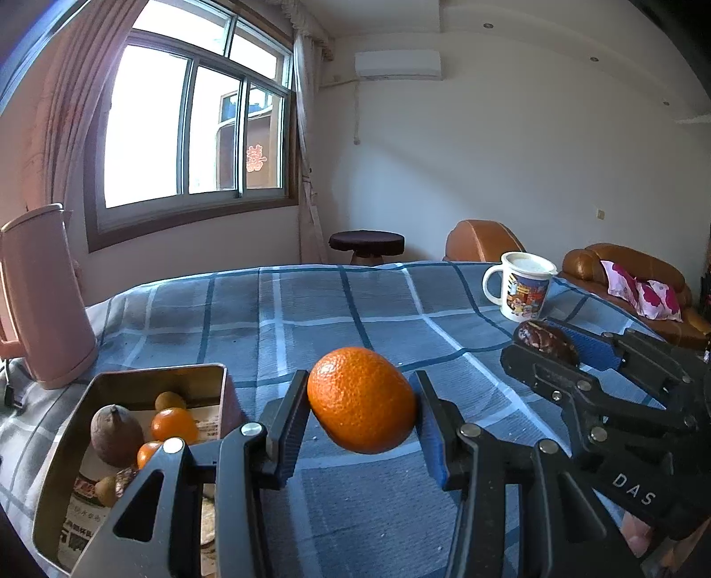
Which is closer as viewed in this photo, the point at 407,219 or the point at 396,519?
the point at 396,519

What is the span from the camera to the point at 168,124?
927 mm

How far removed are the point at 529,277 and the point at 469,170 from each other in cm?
223.1

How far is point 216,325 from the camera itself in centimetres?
33.3

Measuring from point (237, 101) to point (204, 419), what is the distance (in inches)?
80.38

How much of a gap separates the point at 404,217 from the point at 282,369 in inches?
94.20

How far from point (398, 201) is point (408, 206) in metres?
0.107

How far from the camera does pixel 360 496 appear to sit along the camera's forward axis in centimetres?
14.9

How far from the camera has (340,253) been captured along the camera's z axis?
2504 mm

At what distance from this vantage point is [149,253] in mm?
967

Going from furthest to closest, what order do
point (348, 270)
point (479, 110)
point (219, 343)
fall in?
point (479, 110) → point (348, 270) → point (219, 343)

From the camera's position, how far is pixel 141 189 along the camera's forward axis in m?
0.914

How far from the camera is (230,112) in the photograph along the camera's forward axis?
1.356 meters

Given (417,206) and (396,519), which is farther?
(417,206)

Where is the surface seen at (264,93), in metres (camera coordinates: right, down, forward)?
(-0.762, -1.730, 1.621)

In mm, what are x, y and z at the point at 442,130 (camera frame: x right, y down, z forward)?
(764, -1590, 2005)

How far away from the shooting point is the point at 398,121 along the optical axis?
2076 millimetres
